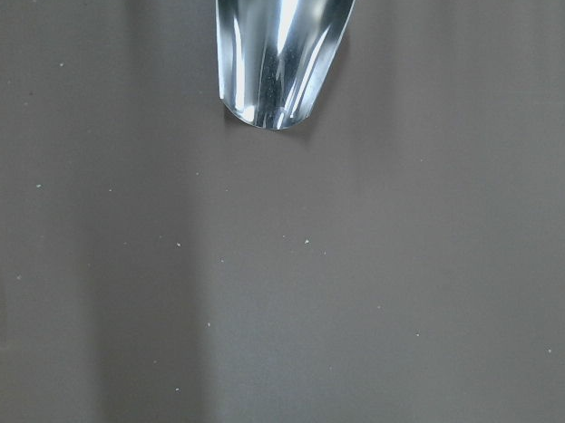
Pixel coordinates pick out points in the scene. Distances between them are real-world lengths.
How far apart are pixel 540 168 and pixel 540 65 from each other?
0.08 meters

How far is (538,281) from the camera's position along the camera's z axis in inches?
13.81

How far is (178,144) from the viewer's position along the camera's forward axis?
1.095ft

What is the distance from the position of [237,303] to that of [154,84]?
0.19 metres

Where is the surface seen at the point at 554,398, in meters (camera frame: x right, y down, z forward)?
(0.234, 0.162, 0.358)

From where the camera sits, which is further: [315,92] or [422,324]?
[422,324]

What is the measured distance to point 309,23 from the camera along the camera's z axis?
30.2cm

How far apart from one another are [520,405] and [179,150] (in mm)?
358

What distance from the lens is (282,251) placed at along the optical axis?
34.2 cm

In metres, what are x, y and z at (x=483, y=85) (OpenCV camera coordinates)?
(0.163, -0.102, 0.339)

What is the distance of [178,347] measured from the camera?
34.3 centimetres

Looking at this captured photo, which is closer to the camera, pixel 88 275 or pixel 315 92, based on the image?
pixel 315 92

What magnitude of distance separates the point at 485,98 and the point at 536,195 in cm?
9.1

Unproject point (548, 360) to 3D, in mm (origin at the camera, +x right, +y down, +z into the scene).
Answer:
(227, 127, 356)

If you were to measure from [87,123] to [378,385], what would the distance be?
1.046ft

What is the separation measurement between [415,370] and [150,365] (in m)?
0.22

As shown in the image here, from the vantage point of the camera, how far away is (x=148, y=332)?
342 millimetres

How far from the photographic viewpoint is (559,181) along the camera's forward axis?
0.35 meters

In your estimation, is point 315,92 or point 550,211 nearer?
point 315,92

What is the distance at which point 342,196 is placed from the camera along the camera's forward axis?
0.34 meters

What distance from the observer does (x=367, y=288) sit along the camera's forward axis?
0.35 m
